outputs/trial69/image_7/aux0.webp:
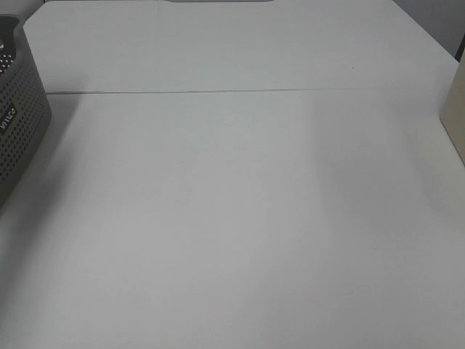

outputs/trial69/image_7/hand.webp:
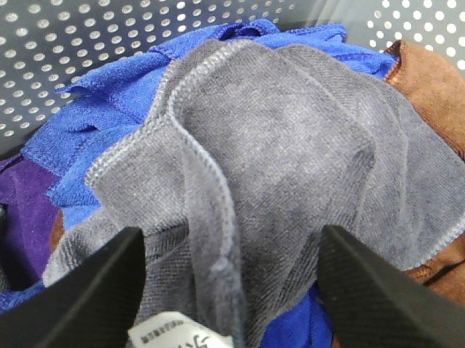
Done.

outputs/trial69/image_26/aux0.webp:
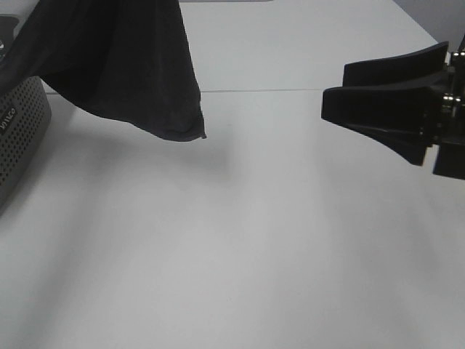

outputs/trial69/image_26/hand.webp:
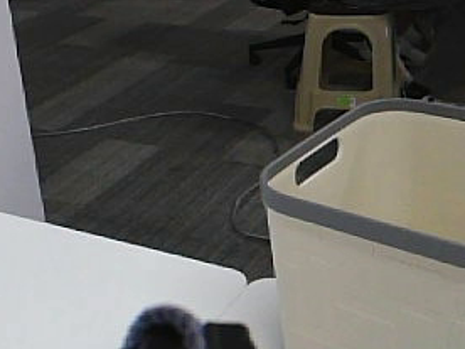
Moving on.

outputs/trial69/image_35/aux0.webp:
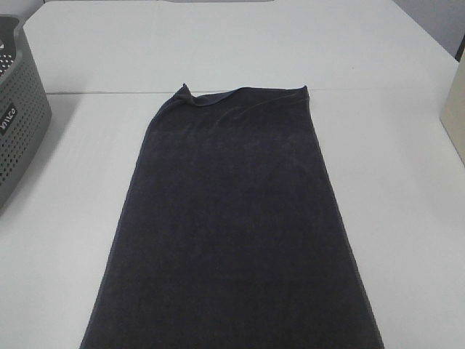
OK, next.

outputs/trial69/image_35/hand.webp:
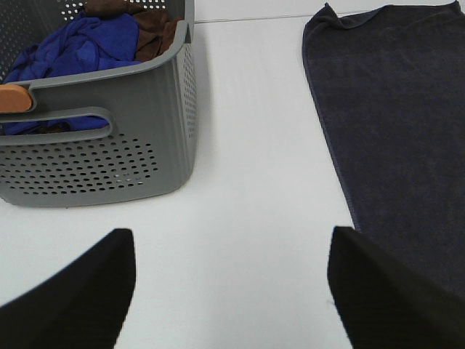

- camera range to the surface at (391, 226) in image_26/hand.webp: 635 mm.
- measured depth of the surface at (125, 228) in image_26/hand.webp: 2601 mm.
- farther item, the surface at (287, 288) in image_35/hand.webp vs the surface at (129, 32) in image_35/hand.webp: The surface at (129, 32) in image_35/hand.webp.
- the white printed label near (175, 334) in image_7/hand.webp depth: 106 mm.
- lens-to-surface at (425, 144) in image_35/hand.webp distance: 481 mm.
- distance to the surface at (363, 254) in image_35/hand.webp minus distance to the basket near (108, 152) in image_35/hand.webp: -257 mm.
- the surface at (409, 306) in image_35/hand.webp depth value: 74 mm.
